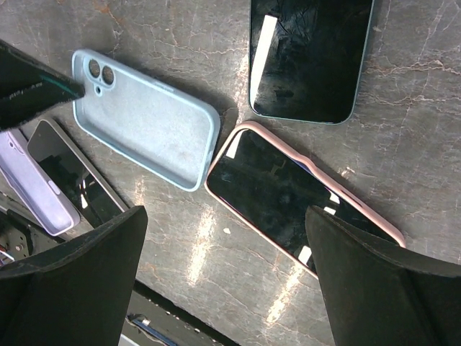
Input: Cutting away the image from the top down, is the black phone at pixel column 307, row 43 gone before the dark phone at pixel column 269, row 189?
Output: yes
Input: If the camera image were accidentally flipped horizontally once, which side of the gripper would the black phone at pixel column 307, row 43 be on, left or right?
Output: left
